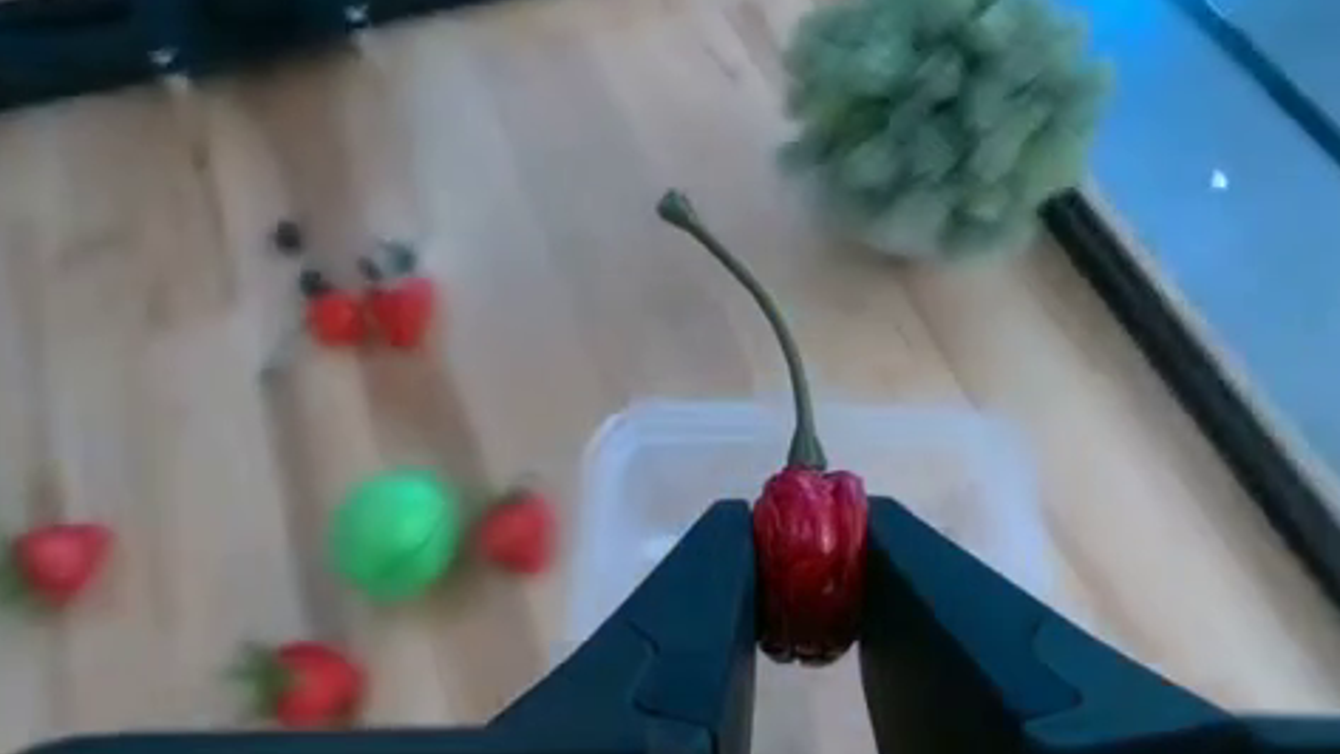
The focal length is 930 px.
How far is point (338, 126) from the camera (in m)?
0.506
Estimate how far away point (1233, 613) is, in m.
0.395
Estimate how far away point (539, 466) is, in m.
0.411
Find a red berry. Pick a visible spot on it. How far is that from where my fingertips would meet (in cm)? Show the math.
Where the fingertips would meet: at (812, 543), depth ≈ 10.9 cm
Red berry: at (517, 531), depth ≈ 37.4 cm
Forward = object depth − fingertip depth = 37.4 − 10.9 = 26.5 cm
Right of the fingertips ≈ -9.4 cm
Down from the fingertips ≈ 4.1 cm
Total distance = √(forward² + right² + down²) = √(26.5² + (-9.4)² + 4.1²) = 28.4 cm
